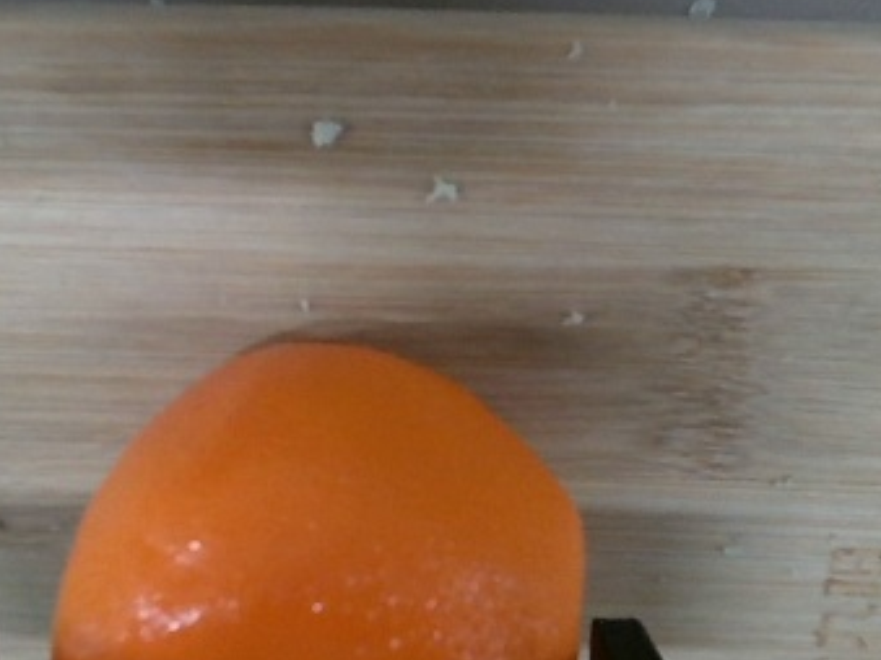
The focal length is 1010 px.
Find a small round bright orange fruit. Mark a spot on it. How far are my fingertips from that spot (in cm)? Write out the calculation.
Where the fingertips would meet: pixel (296, 641), depth ≈ 16.4 cm
Small round bright orange fruit: pixel (318, 601), depth ≈ 11.7 cm
Forward = object depth - fingertip depth = 11.7 - 16.4 = -4.7 cm
Right of the fingertips ≈ 0.6 cm
Down from the fingertips ≈ -2.3 cm
Distance = √(forward² + right² + down²) = √((-4.7)² + 0.6² + (-2.3)²) = 5.3 cm
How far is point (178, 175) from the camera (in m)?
0.152
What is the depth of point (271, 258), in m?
0.156
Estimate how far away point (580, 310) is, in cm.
15.6
